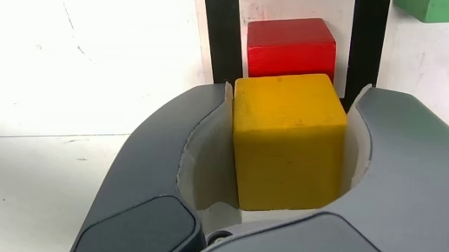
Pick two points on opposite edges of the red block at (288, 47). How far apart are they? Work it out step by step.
Physical span ≈ 3.9 cm
Opposite edges: (248, 46), (335, 50)
Span in the image = √((335 - 248)² + (50 - 46)²) = 87 px
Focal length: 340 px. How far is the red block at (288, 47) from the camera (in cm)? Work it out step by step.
Distance from the camera = focal length · physical span / span in the image = 340 · 3.9 / 87 = 15.2 cm
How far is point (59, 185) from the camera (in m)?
0.26
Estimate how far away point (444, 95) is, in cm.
20.4
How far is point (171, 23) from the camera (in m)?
0.19
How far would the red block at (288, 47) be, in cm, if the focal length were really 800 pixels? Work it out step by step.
Distance from the camera = focal length · physical span / span in the image = 800 · 3.9 / 87 = 35.9 cm
